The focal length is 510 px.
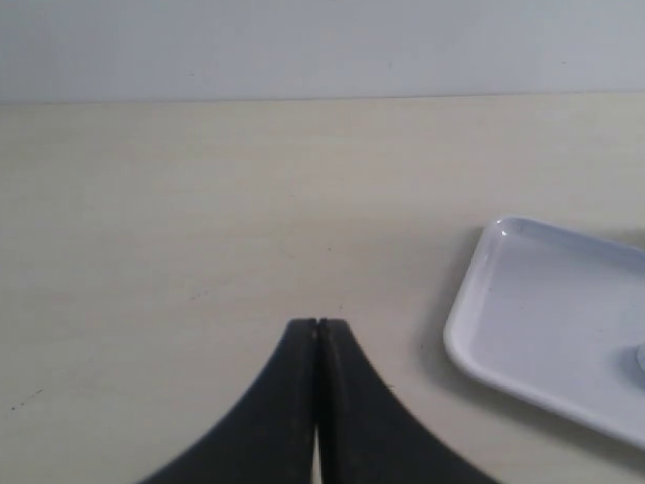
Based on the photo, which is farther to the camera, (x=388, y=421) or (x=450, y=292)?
(x=450, y=292)

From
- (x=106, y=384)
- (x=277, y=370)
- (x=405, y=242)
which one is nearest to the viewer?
(x=277, y=370)

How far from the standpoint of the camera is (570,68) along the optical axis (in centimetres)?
67.3

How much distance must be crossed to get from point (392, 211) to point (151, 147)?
0.259 meters

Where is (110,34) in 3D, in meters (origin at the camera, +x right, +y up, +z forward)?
(-0.233, 0.228, 0.560)

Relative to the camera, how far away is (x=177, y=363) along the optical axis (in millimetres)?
312

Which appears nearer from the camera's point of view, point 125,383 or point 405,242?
point 125,383

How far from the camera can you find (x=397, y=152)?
1.745ft

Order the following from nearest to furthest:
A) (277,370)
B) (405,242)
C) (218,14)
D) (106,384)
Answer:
(277,370)
(106,384)
(405,242)
(218,14)

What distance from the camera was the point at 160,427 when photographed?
27.9cm

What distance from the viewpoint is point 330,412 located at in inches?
3.36

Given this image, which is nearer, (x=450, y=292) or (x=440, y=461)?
(x=440, y=461)

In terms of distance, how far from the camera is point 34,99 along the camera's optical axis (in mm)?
594

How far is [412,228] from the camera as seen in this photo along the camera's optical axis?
1.396 feet

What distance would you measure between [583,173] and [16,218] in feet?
1.691

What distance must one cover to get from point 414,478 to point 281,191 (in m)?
0.411

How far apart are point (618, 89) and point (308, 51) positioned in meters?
0.430

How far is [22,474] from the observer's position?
0.843 feet

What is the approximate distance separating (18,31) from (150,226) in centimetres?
31.1

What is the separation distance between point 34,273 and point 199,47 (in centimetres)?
33.1

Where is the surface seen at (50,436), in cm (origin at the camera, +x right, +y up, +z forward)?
(-14.2, -10.1, 27.3)

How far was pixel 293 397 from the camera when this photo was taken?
0.083m

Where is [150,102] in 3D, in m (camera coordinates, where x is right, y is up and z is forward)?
(-0.208, 0.168, 0.615)
